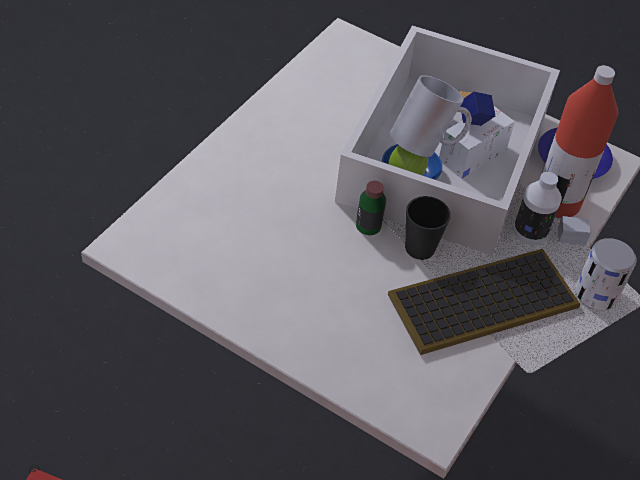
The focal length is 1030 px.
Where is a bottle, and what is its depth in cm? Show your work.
Location: (371, 209)
Endpoints: (358, 205), (384, 210)
Apparent span = √((384 - 358)² + (210 - 205)²) = 26 px
Physical span ≈ 4.5 cm
Distance from the camera = focal length · physical span / apparent span = 1030 · 4.5 / 26 = 178.3 cm
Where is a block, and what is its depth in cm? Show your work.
Location: (574, 230)
Endpoints: (558, 229), (590, 232)
Apparent span = √((590 - 558)² + (232 - 229)²) = 32 px
Physical span ≈ 5.7 cm
Distance from the camera = focal length · physical span / apparent span = 1030 · 5.7 / 32 = 183.5 cm
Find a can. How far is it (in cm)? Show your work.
Location: (605, 274)
Endpoints: (589, 306), (621, 241)
Apparent span = √((621 - 589)² + (306 - 241)²) = 72 px
Physical span ≈ 12.5 cm
Distance from the camera = focal length · physical span / apparent span = 1030 · 12.5 / 72 = 178.8 cm
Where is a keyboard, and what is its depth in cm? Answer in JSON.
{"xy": [482, 301], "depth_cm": 173.1}
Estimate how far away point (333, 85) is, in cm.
208.2
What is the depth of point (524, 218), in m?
1.806
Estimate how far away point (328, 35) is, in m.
2.185
